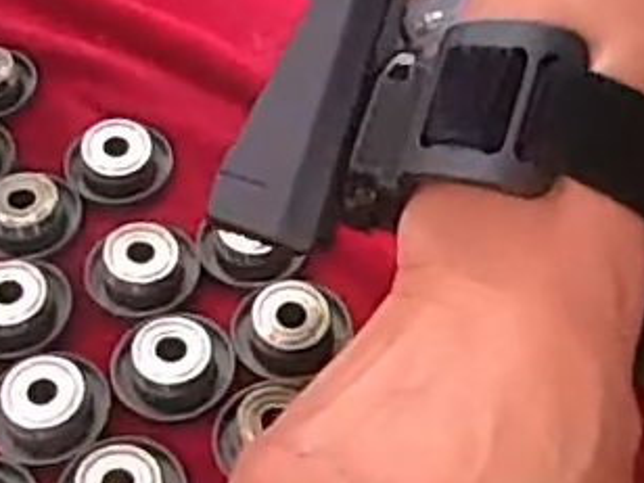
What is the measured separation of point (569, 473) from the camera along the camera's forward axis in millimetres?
216

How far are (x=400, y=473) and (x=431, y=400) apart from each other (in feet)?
0.055

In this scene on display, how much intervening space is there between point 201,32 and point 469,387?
226 mm

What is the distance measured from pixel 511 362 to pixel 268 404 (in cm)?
10.7

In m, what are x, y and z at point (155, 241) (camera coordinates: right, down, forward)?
(-0.049, 0.000, 0.342)

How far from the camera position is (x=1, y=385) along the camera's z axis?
314mm

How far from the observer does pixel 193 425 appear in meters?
0.314

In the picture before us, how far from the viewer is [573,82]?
22.6 centimetres

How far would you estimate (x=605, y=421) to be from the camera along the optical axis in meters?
0.221

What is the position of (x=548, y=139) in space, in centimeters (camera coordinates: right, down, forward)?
(4.3, -2.0, 22.5)

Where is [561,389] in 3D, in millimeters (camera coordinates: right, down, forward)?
(44, 27, 218)

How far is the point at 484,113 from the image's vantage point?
229mm

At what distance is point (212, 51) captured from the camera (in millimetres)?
402

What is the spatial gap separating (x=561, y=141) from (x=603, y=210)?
0.016 m

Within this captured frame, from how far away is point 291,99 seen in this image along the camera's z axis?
0.266 meters

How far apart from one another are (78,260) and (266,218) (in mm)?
105

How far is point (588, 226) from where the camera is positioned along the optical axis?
0.226 meters
